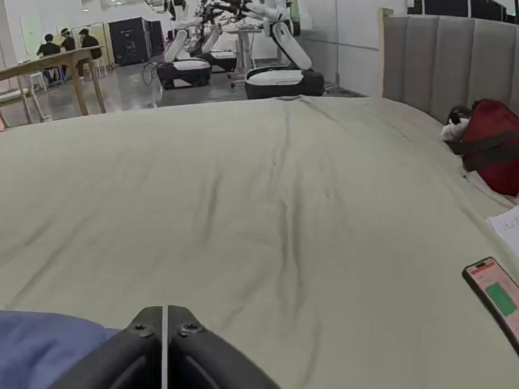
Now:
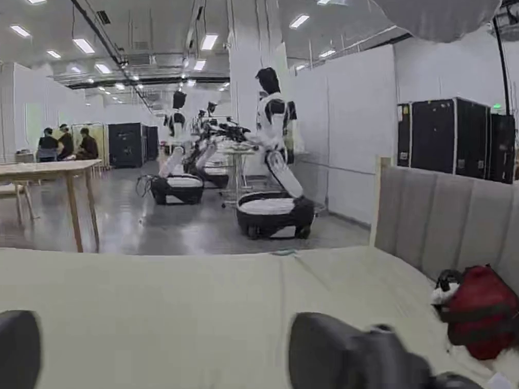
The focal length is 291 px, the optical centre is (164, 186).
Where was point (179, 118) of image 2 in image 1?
[179, 1]
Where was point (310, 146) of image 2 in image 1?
[318, 24]
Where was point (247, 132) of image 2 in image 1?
[248, 3]
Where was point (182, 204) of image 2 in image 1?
[191, 86]
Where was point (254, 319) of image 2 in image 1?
[259, 140]
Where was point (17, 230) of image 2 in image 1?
hidden
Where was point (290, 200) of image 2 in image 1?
[298, 72]
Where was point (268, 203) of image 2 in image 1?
[275, 74]
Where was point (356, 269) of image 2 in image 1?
[363, 111]
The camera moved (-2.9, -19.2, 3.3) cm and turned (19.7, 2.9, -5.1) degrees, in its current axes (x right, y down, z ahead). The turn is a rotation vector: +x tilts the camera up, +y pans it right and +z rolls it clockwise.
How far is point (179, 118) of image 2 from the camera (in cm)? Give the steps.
Match in image 1: (179, 1)
Lens distortion: too large to triangulate
Depth ≈ 380.4 cm
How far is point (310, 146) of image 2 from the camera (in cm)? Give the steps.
Match in image 1: (318, 24)
Lens distortion: too large to triangulate
Depth ≈ 337.1 cm
